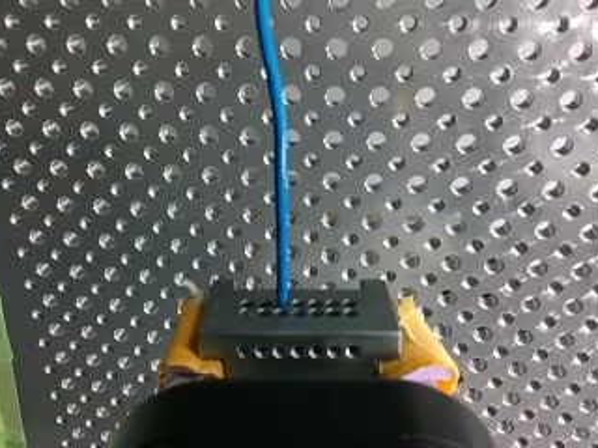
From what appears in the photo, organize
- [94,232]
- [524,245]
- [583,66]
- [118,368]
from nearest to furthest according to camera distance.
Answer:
[583,66] → [524,245] → [94,232] → [118,368]

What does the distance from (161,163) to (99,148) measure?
0.104 feet

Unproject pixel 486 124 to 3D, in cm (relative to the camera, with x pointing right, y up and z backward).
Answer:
(8.3, 4.4, -25.2)

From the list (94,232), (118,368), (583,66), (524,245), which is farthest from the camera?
(118,368)

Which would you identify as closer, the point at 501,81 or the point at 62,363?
the point at 501,81

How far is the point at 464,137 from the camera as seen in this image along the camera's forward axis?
0.841ft

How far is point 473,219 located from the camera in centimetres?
27.0

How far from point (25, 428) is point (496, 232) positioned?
31.9 centimetres

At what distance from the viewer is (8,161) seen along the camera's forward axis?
28.9 cm

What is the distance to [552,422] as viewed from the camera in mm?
310

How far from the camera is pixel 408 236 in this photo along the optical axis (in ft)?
0.911

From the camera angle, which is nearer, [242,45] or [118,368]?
[242,45]

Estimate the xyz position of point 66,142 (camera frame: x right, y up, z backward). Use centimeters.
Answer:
(-11.6, 4.1, -28.1)

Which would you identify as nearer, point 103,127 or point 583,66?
point 583,66

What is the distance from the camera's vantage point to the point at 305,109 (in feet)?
0.851

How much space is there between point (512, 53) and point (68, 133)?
20.9 cm

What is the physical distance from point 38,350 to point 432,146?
258 mm

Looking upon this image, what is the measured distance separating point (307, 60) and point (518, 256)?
137mm

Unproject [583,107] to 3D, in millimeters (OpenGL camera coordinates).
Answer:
(121, 49, -244)

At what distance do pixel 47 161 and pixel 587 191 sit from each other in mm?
260

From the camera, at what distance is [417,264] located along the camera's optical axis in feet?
0.930

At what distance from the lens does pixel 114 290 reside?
0.313 m

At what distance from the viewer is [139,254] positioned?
302 mm
